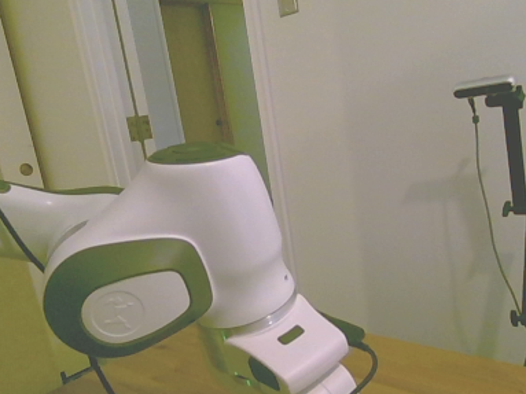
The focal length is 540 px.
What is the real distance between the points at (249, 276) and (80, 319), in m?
0.12
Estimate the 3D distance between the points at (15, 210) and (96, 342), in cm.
14.5
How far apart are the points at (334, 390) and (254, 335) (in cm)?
7.3
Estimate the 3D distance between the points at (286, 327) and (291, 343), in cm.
1.7
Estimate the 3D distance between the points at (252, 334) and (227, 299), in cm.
3.4
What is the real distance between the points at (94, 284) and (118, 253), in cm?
2.5
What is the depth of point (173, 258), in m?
0.36
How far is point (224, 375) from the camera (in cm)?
52.7
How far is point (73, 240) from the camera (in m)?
0.37
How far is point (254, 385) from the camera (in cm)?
47.7
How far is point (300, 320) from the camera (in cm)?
42.7
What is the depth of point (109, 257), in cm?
35.2
